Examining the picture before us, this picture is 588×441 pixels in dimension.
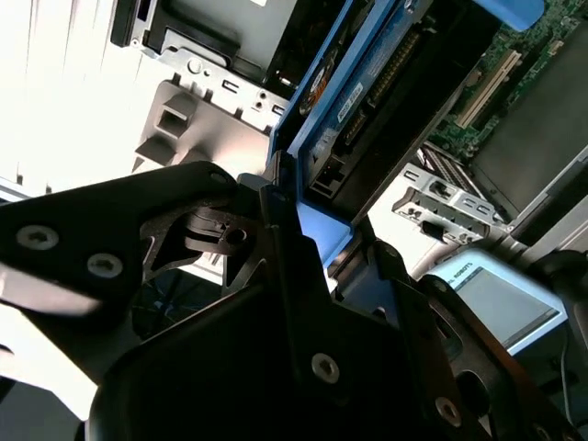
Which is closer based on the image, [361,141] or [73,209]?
[73,209]

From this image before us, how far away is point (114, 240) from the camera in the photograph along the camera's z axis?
0.073 metres

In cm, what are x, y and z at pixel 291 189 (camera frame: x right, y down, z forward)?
(0.0, -1.0, 13.3)

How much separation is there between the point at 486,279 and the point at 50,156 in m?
0.614

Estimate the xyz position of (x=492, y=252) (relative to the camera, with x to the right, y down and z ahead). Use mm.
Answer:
(285, 48, 514)

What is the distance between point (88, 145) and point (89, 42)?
12.7 centimetres

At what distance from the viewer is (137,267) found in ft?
0.231

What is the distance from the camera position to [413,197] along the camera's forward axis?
1.089 ft

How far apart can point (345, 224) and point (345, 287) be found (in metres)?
0.023

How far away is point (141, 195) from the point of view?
87 mm

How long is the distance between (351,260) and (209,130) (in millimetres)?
347

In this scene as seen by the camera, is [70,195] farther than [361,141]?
No

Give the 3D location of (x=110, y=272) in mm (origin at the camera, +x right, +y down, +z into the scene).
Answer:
(-34, 10, 67)

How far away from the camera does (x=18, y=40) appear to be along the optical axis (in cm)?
39.8

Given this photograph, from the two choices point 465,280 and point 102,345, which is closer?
point 102,345

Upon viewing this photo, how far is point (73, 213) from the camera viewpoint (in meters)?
0.074

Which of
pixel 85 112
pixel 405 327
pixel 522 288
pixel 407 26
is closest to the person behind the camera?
pixel 405 327

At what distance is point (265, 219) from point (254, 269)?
1.5 centimetres

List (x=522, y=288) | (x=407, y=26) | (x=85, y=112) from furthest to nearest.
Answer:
(x=522, y=288), (x=85, y=112), (x=407, y=26)

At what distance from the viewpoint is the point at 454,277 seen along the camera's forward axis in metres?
0.503

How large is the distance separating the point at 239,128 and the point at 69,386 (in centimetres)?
39.6

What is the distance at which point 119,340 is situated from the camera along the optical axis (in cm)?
6.7

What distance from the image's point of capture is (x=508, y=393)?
0.094 m
